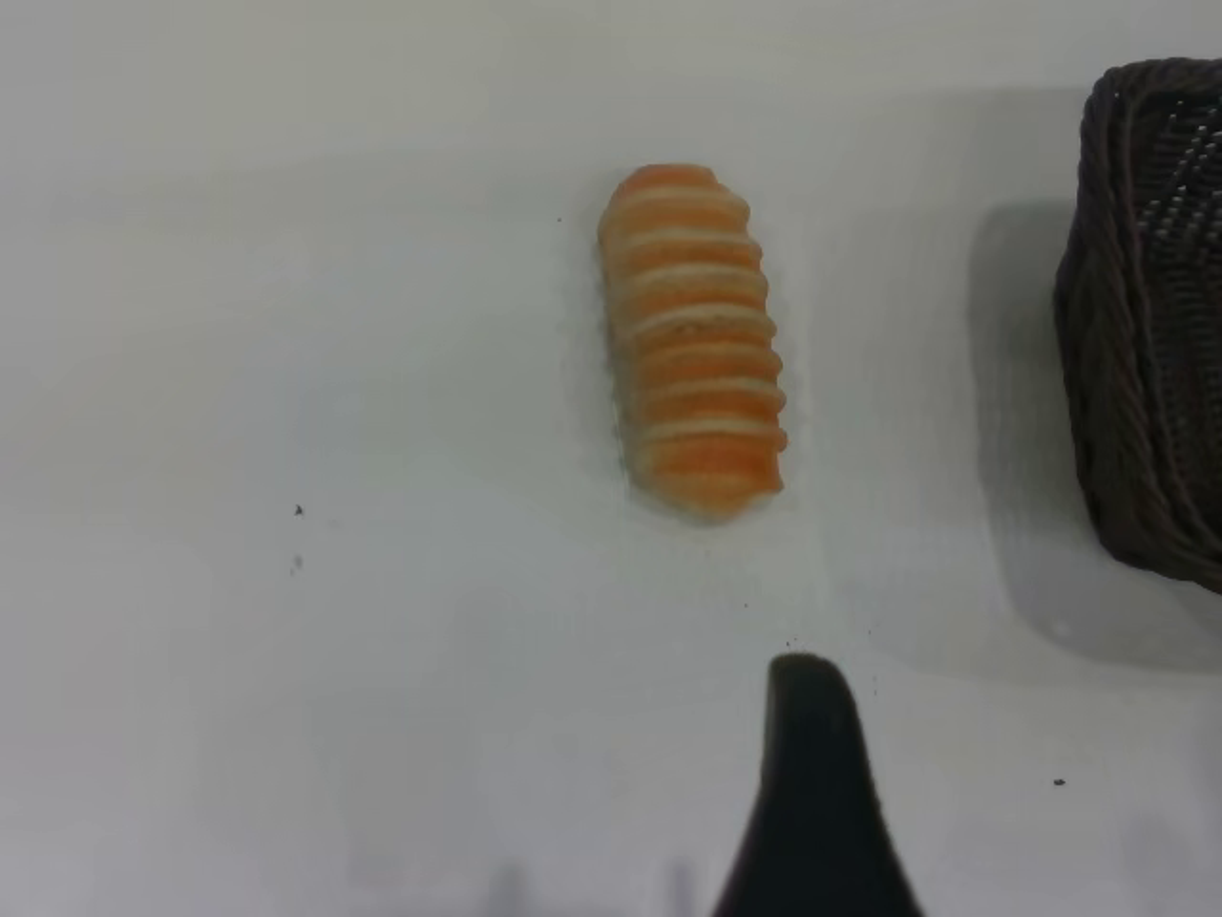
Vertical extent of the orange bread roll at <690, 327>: 4 cm
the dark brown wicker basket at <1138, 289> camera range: 39 cm
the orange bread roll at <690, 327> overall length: 15 cm
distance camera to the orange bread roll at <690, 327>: 44 cm
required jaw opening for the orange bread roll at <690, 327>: 6 cm
